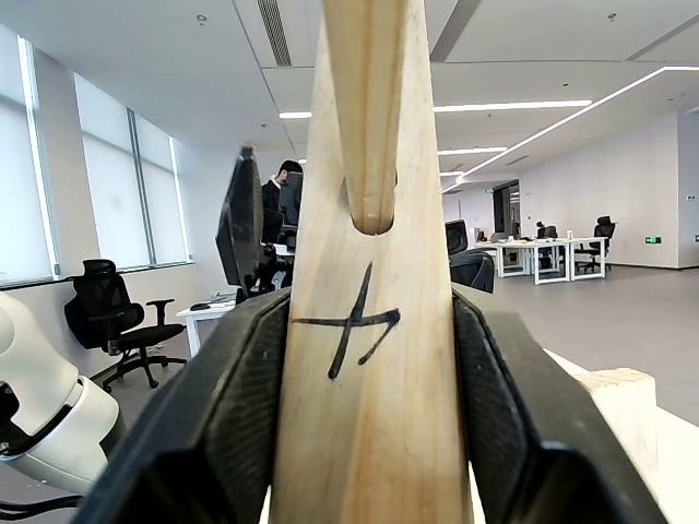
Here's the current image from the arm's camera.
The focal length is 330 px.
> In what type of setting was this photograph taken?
A bright, open-plan office.
> What's the depth of the spot at pixel [381, 408] in this frame? Give it in m.
About 0.073 meters.
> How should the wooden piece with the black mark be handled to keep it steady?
Grip it firmly by its sides.
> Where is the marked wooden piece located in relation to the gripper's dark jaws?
The marked wooden piece is between the two dark jaws of the gripper.
> What's the camera depth reading for the marked leg seen at [365, 415]? Give it in m.
About 0.072 meters.
